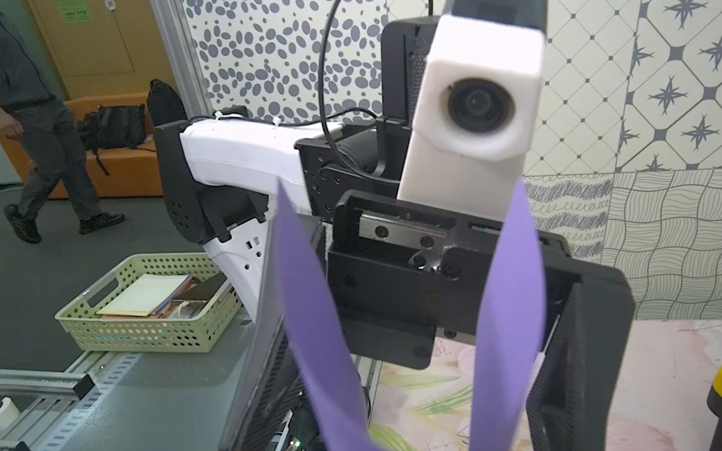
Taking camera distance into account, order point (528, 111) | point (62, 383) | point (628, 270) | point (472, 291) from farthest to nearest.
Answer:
1. point (62, 383)
2. point (628, 270)
3. point (472, 291)
4. point (528, 111)

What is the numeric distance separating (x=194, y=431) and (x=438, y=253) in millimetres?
629

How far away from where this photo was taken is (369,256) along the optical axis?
0.181 meters

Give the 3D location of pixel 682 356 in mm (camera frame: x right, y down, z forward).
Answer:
(527, 202, 588)

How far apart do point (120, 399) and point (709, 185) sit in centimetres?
104.3

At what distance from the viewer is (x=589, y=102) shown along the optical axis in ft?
1.885

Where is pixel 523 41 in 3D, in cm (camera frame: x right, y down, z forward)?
(4.5, -4.8, 10.5)

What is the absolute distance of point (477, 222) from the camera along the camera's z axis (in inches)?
6.37

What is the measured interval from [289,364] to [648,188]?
697mm

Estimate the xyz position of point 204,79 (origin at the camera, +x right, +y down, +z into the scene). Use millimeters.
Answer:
(-256, -229, 711)

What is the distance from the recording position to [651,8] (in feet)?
1.658

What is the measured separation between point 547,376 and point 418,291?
0.199ft

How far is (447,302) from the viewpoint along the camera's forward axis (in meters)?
0.169

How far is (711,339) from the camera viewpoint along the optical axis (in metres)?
0.605

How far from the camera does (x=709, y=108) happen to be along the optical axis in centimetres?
54.0

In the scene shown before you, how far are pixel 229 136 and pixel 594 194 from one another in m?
0.575

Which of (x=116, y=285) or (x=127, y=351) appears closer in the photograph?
(x=127, y=351)

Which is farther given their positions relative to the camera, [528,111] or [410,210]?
[410,210]

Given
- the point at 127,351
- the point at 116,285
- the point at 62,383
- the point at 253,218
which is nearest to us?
the point at 253,218

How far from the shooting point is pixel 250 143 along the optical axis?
0.363m

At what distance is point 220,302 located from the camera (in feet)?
2.683

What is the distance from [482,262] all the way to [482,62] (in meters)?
0.072

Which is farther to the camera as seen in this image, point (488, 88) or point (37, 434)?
point (37, 434)
